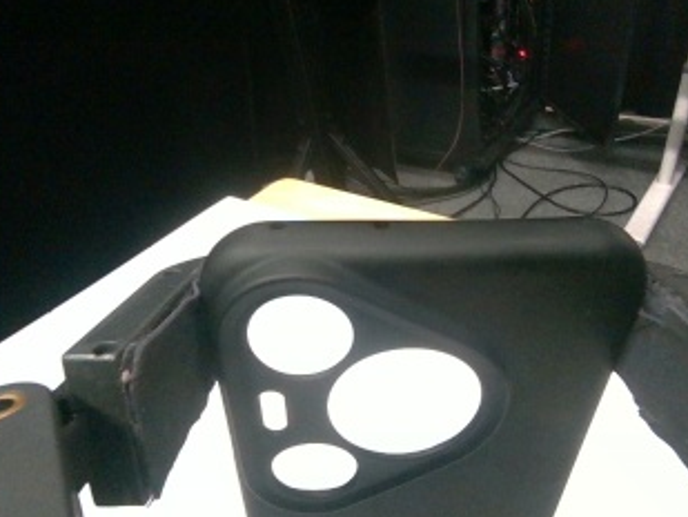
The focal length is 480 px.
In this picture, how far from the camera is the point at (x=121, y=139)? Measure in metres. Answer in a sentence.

From the viewpoint of this photo, the point at (x=121, y=139) is 1.096 m away.

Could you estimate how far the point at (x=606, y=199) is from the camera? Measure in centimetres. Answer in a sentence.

The range from the camera to the point at (x=606, y=199) is 152.8 cm.

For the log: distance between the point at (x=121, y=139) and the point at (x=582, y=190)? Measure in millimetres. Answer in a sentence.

A string stretched from the point at (x=121, y=139) to the point at (x=582, y=190) would measure 1388 mm.

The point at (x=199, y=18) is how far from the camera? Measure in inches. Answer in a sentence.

The point at (x=199, y=18) sits 47.3 in from the camera.

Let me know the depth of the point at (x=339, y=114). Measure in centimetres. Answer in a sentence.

The camera sees the point at (x=339, y=114) at a depth of 156.1 cm.

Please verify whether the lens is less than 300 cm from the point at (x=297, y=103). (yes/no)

yes

